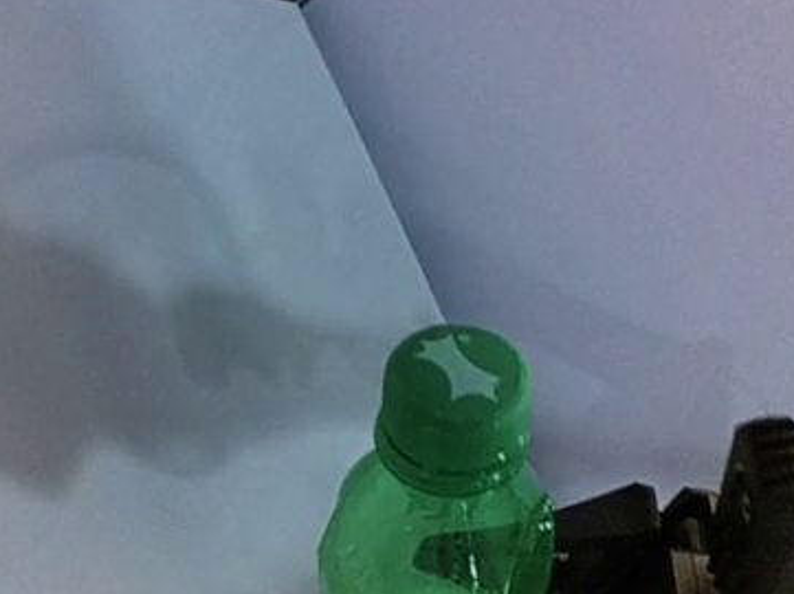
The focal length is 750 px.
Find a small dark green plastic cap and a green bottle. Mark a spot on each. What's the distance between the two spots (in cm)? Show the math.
Small dark green plastic cap: at (454, 421), depth ≈ 13.4 cm
Green bottle: at (438, 537), depth ≈ 15.1 cm
Difference across the image ≈ 2.8 cm
Depth difference = 15.1 - 13.4 = 1.7 cm
Total distance = √(difference across the image² + depth difference²) = √(2.8² + 1.7²) = 3.3 cm
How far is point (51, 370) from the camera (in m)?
0.45
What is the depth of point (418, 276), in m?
0.83
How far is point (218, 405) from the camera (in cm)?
54.0
